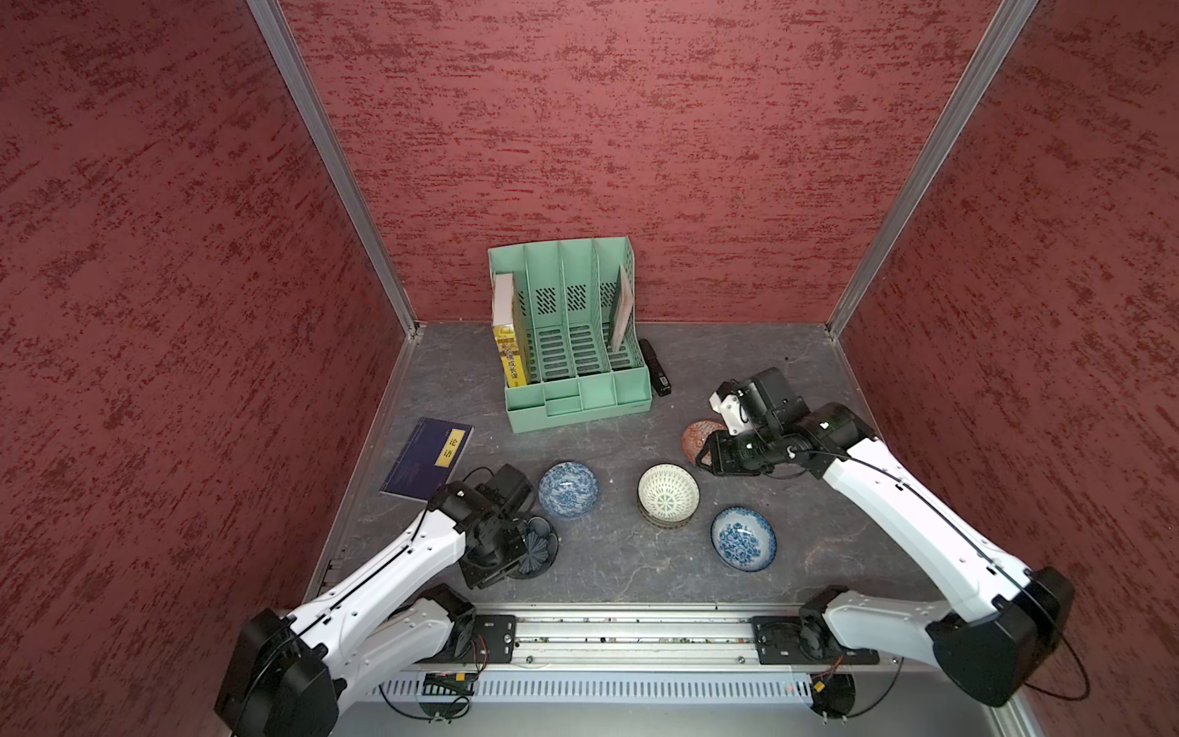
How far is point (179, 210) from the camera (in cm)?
58.7
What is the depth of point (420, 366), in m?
1.150
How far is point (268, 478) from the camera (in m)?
0.748
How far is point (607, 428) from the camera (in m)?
1.027
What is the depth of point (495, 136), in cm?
87.2
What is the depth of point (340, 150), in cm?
89.5
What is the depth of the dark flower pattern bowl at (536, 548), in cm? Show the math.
Opposite edges: (528, 578), (544, 518)
Physical size ≈ 10.9 cm
Size in the image = √((544 − 528)² + (578 − 518)²) = 62 px
Focal length ≈ 440 px
Depth = focal length × physical size ÷ size in the image = 440 × 10.9 ÷ 62 = 77.4 cm
